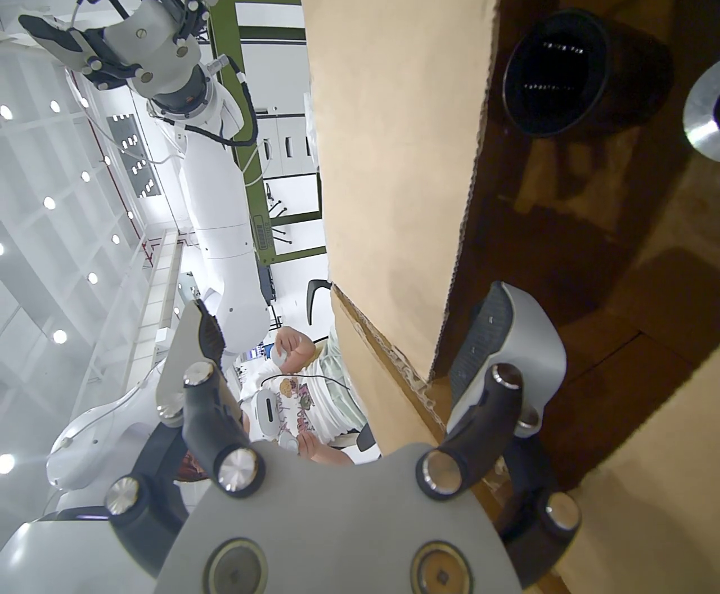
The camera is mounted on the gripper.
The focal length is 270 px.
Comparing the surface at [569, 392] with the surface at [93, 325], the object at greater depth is the surface at [93, 325].
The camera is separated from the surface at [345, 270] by 18.6 cm.
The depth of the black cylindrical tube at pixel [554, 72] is 10.5 cm.
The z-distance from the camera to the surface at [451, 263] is 9.4 cm.
